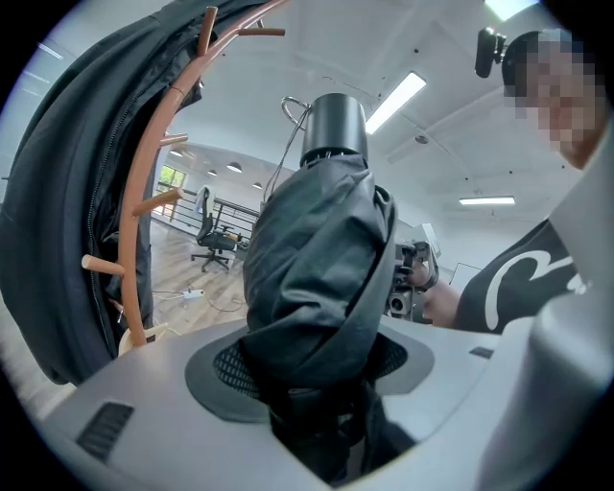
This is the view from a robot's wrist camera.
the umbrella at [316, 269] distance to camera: 6.6 centimetres
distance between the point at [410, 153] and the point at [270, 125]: 319.1 centimetres
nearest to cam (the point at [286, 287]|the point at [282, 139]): the point at [286, 287]
